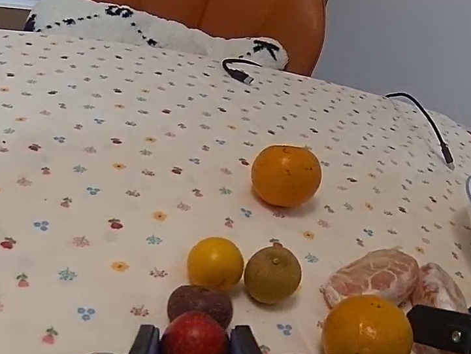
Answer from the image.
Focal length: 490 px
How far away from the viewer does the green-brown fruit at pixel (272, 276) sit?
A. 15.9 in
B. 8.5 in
B.
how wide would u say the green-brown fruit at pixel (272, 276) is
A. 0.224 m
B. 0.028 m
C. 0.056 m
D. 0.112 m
B.
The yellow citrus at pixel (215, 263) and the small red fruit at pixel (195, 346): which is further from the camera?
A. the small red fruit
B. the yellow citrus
B.
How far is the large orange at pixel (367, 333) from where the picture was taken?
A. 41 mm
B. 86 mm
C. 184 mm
C.
